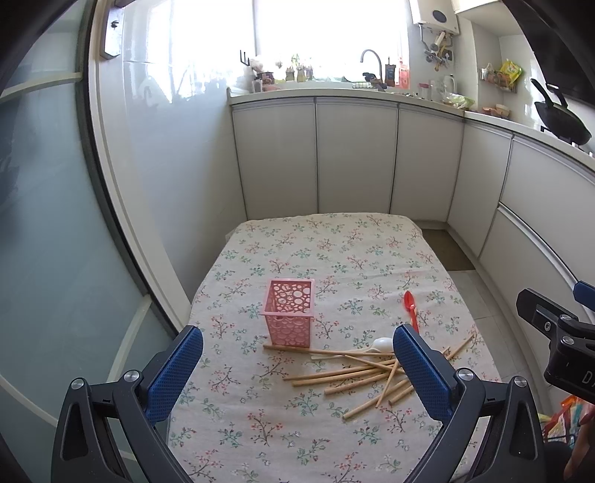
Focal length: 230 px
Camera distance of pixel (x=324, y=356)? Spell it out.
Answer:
Thirty-eight centimetres.
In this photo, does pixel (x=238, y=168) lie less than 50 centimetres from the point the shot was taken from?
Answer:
No.
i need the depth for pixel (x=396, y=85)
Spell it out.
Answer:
One hundred eighteen centimetres.
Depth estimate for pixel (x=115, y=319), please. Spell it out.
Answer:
Twenty-five centimetres.
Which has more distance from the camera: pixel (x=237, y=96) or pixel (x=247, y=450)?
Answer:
Pixel (x=237, y=96).
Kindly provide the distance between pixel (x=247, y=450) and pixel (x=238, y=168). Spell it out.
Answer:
One hundred seventeen centimetres.
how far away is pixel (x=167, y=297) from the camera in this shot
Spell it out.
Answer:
Thirty-six centimetres.
